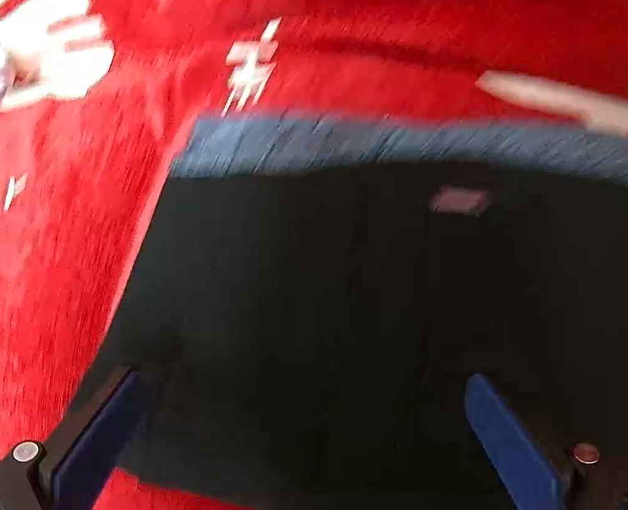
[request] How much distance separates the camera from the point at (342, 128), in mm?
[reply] About 178 mm.
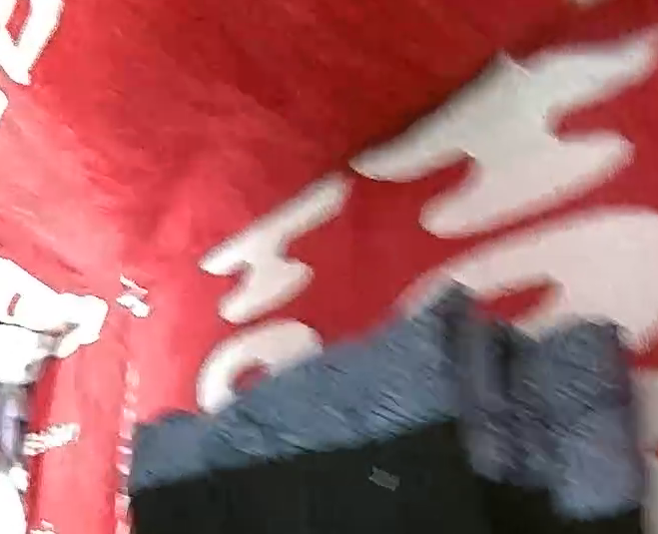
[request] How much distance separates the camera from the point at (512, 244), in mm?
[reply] About 255 mm.
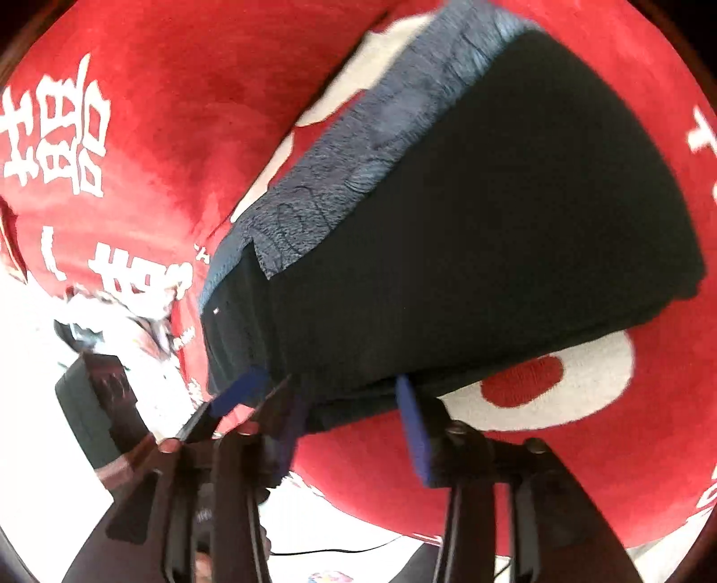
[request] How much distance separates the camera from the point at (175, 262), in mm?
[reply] About 549 mm.
